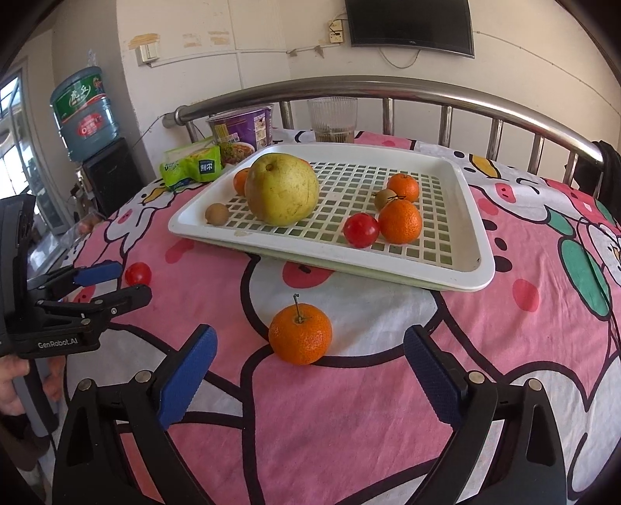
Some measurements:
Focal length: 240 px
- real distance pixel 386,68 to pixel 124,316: 1671 millimeters
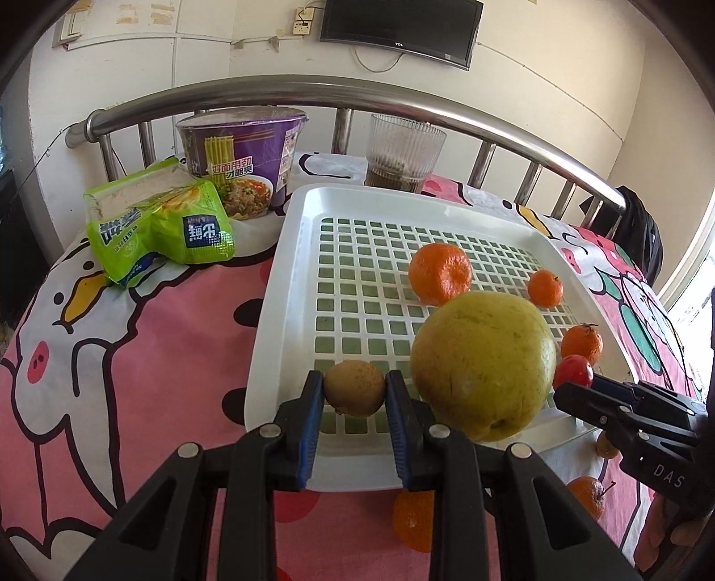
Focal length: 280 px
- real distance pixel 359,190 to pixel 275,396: 217 millimeters
